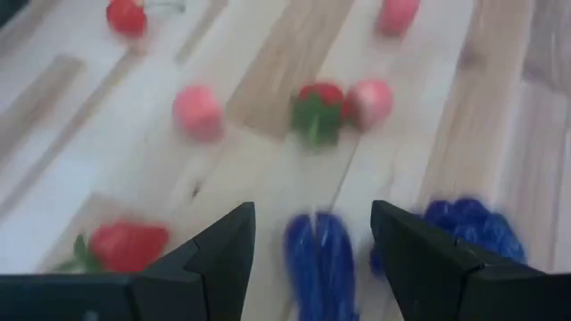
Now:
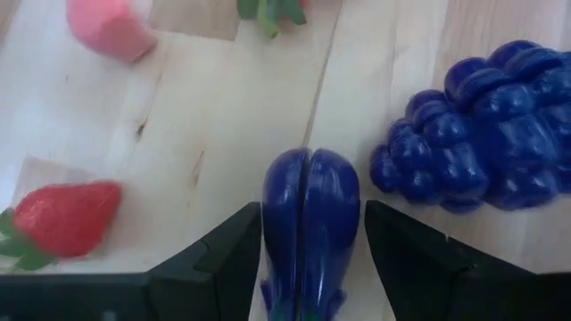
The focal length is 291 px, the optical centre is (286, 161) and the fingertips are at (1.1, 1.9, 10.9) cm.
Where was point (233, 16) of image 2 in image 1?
[285, 125]
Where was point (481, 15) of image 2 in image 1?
[451, 165]
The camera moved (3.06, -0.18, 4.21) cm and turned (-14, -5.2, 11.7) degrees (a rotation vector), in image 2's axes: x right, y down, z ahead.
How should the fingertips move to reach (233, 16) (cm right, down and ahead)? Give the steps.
Match in image 1: (285, 125)
Lens distortion: small
Without the rotation = (285, 125) rotated by (14, 5.2, -11.7) degrees = (297, 47)
Disparity in x = 297 - 233 = 64 px
Pixels from centre = 297 - 286 = 11 px
Depth = (focal length * move right - pixels from centre * move ahead) / disparity = (291 * 3.06 - 11 * 4.21) / 64 = (890.46 - 46.31) / 64 = 844.15 / 64 = 13.2 cm
Right of the camera = (x - centre x) * depth / focal length = (233 - 286) * 13.2 / 291 = -2.4 cm
Down from the camera = (y - centre y) * depth / focal length = (16 - 161) * 13.2 / 291 = -6.6 cm
From the fingertips = (right, down, depth) - fingertips = (-2.4, -6.6, 13.2) - (1.1, 1.9, 10.9) = (-3.5, -8.5, 2.3) cm
Would closing now pinch that exact spot? no
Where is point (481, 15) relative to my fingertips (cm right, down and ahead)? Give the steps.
Match in image 1: (451, 165)
Lens distortion: small
Without the rotation = (451, 165) rotated by (14, 5.2, -11.7) degrees = (485, 51)
Disparity in y = 51 - 15 = 36 px
Pixels from centre = 51 - 161 = -110 px
Depth = (focal length * move down - pixels from centre * move ahead) / disparity = (291 * (-0.18) - (-110) * 4.21) / 36 = (-52.38 - (-463.1)) / 36 = 410.72 / 36 = 11.4 cm
Right of the camera = (x - centre x) * depth / focal length = (481 - 286) * 11.4 / 291 = 7.6 cm
Down from the camera = (y - centre y) * depth / focal length = (15 - 161) * 11.4 / 291 = -5.7 cm
From the fingertips = (right, down, depth) - fingertips = (7.6, -5.7, 11.4) - (1.1, 1.9, 10.9) = (6.5, -7.6, 0.5) cm
Would closing now pinch that exact spot? no
